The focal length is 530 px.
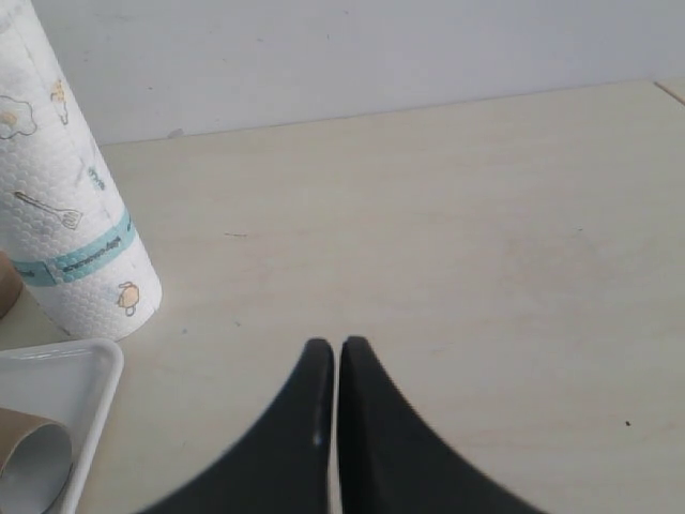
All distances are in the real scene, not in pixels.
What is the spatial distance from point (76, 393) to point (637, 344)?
368 mm

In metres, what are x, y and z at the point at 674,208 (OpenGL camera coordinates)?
(0.278, 0.022, -0.443)

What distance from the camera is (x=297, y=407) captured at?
86 millimetres

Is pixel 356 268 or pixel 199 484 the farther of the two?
pixel 356 268

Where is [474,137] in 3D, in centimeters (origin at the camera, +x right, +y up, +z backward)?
(15.0, 10.9, -59.2)

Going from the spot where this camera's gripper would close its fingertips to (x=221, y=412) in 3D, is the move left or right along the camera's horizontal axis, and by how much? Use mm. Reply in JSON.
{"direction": "left", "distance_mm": 75}

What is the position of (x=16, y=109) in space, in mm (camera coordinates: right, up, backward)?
(-180, 69, -296)

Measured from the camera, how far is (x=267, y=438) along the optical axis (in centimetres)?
7.7

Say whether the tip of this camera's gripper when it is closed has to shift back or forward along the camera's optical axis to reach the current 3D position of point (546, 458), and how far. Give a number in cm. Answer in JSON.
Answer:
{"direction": "forward", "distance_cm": 16.2}

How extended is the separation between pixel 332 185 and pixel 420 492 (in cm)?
48.9

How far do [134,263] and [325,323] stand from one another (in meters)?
0.146

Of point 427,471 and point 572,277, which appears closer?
point 427,471

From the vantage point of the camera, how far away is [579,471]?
0.275m

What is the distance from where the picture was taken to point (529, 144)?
0.565 meters

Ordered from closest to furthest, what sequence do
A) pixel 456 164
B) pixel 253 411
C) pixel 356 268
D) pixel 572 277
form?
1. pixel 253 411
2. pixel 572 277
3. pixel 356 268
4. pixel 456 164

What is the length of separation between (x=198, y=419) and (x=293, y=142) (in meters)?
0.385

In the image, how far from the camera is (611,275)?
388mm

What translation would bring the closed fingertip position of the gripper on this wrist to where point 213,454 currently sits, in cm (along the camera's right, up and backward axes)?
(-7.4, -9.6, -18.9)

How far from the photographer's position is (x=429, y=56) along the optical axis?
0.631 meters

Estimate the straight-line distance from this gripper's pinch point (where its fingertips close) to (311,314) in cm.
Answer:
27.6

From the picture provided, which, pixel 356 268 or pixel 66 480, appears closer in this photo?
pixel 66 480

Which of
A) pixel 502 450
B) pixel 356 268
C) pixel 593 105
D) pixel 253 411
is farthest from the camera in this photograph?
pixel 593 105

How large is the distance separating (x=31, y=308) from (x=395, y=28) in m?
0.470

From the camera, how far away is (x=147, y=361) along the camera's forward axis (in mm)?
376

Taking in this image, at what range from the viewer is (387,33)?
0.616 metres

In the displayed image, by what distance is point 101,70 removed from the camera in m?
0.641
